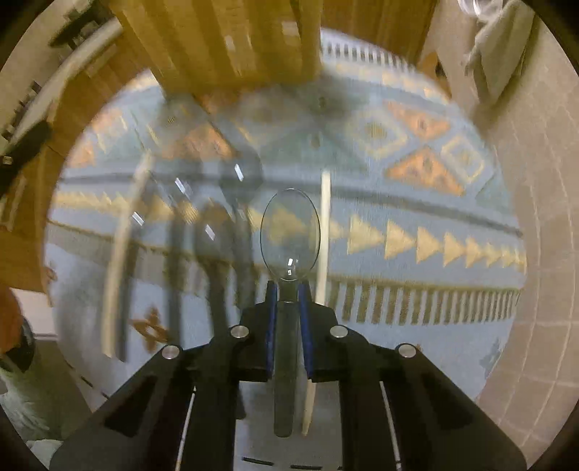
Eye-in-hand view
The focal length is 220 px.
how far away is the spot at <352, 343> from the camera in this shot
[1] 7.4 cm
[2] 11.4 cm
[1]
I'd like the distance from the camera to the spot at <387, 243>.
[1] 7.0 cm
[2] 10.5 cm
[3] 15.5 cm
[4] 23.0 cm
[3]
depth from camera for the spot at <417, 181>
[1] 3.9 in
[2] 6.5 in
[2]
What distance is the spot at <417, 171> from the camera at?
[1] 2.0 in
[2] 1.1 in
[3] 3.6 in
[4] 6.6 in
[4]
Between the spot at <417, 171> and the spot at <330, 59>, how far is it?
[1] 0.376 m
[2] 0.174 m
[2]
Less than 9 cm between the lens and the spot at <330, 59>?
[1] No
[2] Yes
[1]
